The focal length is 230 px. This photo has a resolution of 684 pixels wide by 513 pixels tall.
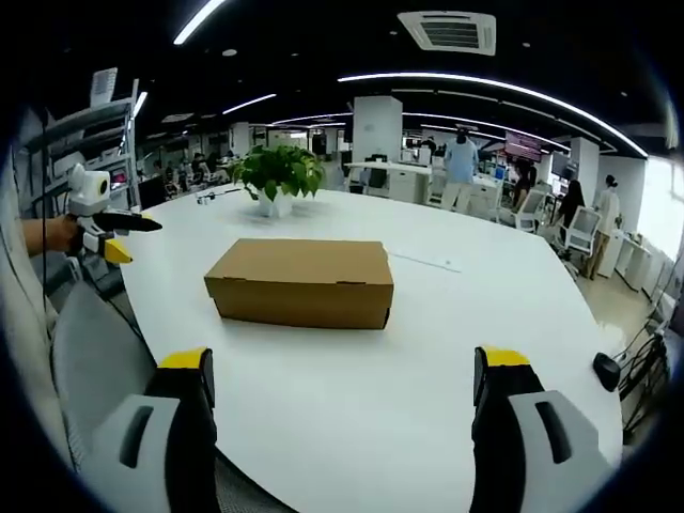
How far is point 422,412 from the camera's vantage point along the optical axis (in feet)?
0.703

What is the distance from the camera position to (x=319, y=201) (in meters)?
1.094

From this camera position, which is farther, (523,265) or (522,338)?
(523,265)

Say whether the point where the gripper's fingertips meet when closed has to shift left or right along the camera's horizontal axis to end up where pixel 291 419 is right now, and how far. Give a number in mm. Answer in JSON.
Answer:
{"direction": "left", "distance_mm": 73}

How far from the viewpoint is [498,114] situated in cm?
395.3

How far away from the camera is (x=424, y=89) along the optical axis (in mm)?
3900

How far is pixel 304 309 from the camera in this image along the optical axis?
0.334 metres

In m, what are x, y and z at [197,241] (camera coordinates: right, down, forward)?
(-0.506, -0.041, 0.664)

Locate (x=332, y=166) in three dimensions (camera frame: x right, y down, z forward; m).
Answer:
(-0.266, -2.236, 5.527)

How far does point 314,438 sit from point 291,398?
64mm

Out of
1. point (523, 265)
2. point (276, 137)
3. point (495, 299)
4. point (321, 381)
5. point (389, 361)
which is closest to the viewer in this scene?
point (321, 381)

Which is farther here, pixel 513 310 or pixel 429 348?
pixel 513 310

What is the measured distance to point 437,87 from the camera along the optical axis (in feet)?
11.919

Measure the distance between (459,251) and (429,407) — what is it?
0.508 m

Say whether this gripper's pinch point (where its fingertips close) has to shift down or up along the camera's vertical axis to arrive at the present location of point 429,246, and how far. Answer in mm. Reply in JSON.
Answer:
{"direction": "up", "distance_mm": 75}

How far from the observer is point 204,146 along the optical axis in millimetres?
5137

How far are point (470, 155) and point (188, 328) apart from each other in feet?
9.570

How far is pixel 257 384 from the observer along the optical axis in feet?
0.812

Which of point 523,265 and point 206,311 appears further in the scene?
point 523,265

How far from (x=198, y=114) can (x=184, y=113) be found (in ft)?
1.588

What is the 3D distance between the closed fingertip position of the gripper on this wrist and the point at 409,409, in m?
0.180

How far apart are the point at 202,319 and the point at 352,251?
1.010ft

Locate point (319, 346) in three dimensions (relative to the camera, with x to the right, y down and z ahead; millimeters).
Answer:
(-36, 142, 318)

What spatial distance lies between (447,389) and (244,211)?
1021 millimetres

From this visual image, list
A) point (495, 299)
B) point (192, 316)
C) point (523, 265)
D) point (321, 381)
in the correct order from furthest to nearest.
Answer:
point (523, 265)
point (495, 299)
point (192, 316)
point (321, 381)

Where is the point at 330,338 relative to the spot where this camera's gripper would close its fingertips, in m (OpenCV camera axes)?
(-0.031, 0.078, 0.207)

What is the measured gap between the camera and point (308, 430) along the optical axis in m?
0.197
